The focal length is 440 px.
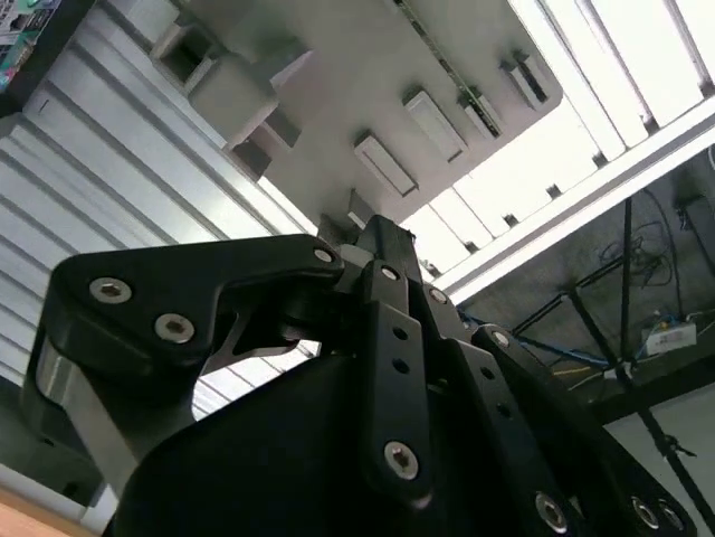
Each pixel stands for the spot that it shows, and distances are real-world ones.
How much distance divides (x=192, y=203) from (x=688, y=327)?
1.604 m

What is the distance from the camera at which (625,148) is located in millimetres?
334

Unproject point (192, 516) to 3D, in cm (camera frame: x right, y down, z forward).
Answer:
(-2.0, 3.0, 5.3)

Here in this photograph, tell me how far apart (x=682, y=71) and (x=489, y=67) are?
135 millimetres

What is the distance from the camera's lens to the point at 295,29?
29.6cm

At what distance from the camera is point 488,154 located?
33.3cm

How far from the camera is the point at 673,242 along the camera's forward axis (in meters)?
1.272

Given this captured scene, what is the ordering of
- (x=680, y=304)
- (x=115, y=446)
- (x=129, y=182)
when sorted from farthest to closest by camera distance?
(x=680, y=304)
(x=129, y=182)
(x=115, y=446)

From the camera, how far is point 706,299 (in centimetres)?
137.1

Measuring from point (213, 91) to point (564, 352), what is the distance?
1.269 meters

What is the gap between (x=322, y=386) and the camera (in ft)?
0.271

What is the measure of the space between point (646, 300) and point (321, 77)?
1.447 m

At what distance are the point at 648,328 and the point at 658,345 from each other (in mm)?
68

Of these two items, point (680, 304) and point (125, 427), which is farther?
point (680, 304)

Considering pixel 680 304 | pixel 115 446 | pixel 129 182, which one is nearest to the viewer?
pixel 115 446

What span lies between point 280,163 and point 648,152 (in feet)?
0.922

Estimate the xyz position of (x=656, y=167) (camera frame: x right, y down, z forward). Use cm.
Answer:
(23.2, -7.5, 33.8)

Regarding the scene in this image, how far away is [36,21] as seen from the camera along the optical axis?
0.914 feet

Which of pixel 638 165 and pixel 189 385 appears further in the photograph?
pixel 638 165

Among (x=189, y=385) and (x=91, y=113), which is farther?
(x=91, y=113)

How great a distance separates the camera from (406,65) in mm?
302

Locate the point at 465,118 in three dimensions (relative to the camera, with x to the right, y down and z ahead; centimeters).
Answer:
(7.8, -10.5, 31.7)

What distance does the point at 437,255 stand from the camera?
0.390 metres
